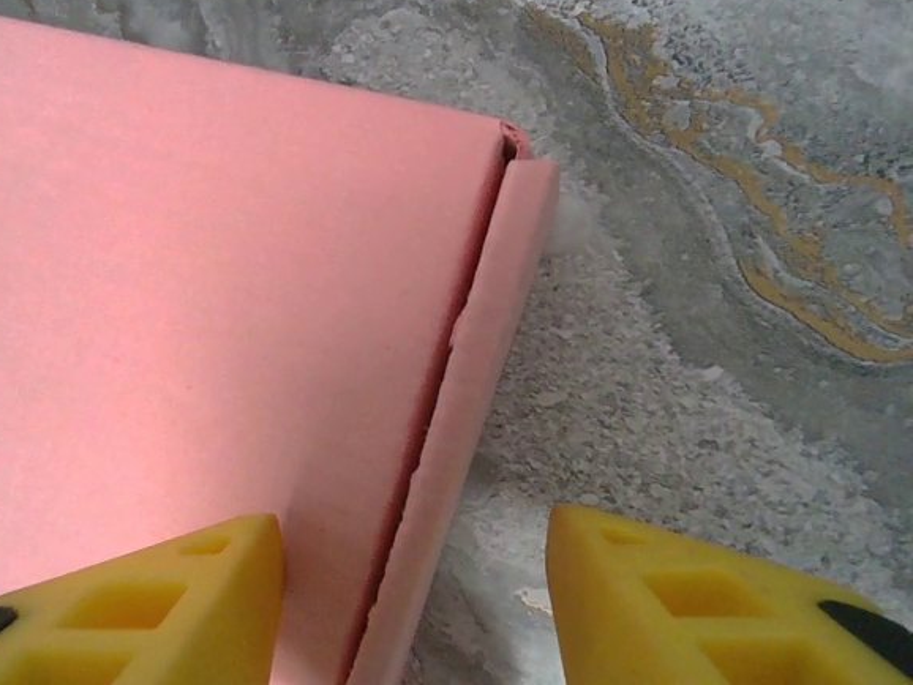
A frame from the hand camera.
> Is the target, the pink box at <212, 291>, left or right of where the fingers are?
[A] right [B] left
B
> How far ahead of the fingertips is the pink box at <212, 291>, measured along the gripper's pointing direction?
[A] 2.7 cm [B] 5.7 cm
A
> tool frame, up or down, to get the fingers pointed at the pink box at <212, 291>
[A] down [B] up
B
